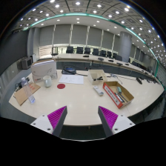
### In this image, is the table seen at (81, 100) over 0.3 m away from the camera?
yes

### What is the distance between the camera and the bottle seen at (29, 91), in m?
0.36 m

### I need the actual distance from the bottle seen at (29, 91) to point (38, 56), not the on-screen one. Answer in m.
5.31 m

